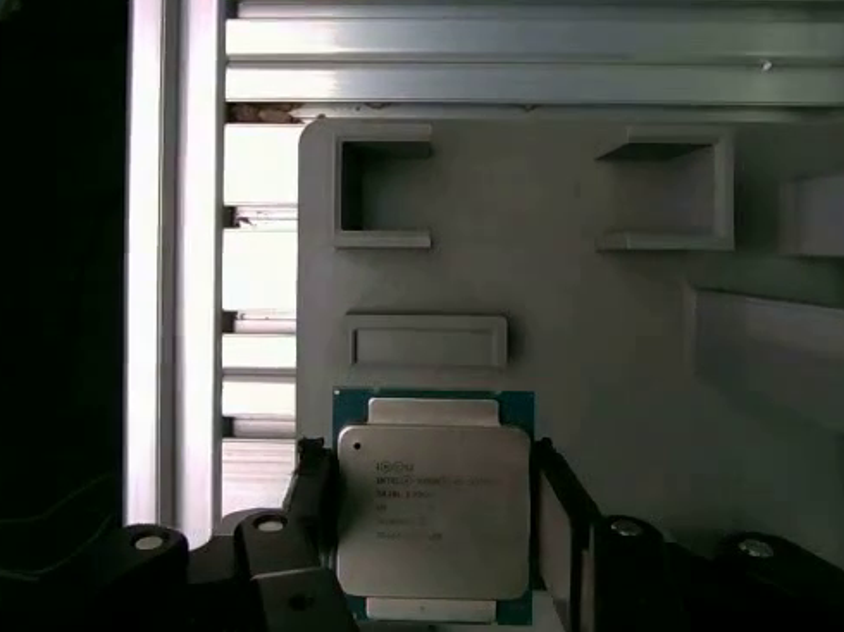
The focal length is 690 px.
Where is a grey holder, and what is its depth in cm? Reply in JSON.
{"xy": [672, 169], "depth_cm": 24.4}
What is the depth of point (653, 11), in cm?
25.5
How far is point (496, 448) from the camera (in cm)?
15.0
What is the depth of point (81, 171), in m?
1.088
